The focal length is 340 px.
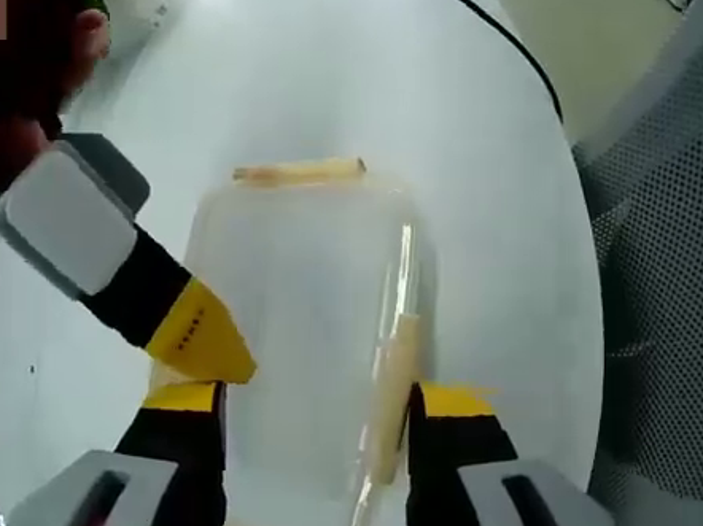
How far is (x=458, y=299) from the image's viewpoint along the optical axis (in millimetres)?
184

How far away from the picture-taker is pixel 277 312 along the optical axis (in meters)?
0.215

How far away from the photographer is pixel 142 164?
0.314 meters

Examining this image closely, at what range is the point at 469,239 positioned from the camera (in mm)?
190

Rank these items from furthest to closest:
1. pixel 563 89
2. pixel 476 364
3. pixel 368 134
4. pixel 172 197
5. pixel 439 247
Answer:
pixel 563 89 → pixel 172 197 → pixel 368 134 → pixel 439 247 → pixel 476 364

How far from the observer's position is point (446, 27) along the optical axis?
0.234 meters

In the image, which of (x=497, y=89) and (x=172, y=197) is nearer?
(x=497, y=89)

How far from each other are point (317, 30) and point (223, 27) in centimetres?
17.3

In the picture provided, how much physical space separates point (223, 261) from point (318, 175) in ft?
0.313

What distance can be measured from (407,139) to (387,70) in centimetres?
7.3

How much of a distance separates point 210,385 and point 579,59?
1688 mm

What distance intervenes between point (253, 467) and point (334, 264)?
150 millimetres

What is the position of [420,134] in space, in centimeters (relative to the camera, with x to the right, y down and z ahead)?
(4.9, -8.7, 21.6)

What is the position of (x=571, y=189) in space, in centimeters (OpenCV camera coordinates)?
(14.0, -4.1, 17.5)

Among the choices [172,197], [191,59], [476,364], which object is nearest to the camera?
[476,364]

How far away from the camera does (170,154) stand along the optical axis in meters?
0.299

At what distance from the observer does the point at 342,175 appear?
22.6cm

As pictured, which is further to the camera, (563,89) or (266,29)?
(563,89)

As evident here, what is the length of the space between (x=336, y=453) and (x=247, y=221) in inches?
6.82

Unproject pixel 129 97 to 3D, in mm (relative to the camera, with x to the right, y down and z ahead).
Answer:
(-334, -244, 383)

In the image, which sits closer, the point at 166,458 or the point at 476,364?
the point at 166,458

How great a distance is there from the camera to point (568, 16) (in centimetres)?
108.3

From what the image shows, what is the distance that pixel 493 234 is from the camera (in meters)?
0.186
